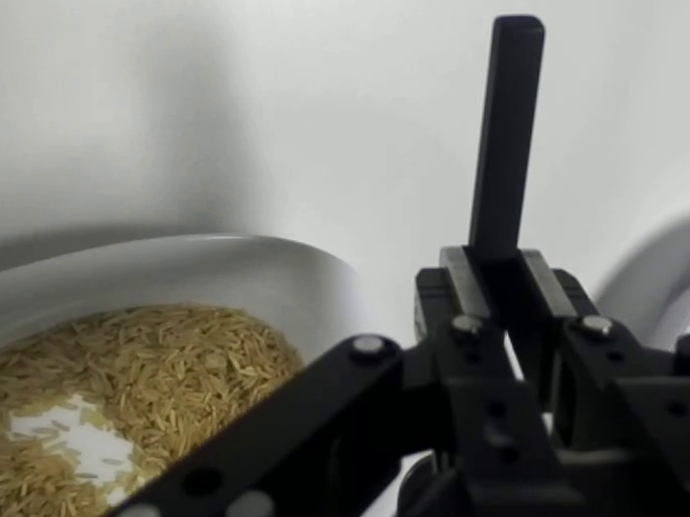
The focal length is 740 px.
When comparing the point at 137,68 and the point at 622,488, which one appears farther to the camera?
the point at 137,68

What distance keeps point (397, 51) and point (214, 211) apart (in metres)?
0.09

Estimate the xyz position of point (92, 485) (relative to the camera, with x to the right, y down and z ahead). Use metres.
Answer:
(-0.088, 0.080, 0.266)

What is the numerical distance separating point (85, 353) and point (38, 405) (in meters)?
0.02

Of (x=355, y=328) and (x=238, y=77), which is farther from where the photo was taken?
(x=355, y=328)

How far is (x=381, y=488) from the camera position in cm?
12.4

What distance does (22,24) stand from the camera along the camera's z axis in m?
0.20

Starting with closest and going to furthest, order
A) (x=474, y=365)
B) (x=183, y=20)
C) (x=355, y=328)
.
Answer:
(x=474, y=365)
(x=183, y=20)
(x=355, y=328)

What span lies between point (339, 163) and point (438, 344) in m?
0.15

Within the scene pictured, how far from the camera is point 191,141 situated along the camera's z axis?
0.24 m

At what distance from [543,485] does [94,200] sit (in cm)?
18.4

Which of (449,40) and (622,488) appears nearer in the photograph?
(622,488)

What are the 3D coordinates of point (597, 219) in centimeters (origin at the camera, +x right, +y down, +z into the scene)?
(11.8, -1.8, 33.7)

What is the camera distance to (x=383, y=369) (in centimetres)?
11.4

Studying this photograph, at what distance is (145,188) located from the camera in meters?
0.24

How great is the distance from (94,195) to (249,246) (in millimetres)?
52

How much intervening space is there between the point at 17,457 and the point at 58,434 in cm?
1.4

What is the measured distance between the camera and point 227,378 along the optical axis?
0.887 feet

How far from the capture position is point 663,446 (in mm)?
93

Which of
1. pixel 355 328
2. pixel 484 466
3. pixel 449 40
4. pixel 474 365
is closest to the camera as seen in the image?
pixel 484 466

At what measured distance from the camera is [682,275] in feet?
1.26

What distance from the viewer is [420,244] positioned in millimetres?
296

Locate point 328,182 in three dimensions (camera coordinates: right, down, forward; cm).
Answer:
(-0.6, -2.8, 26.6)
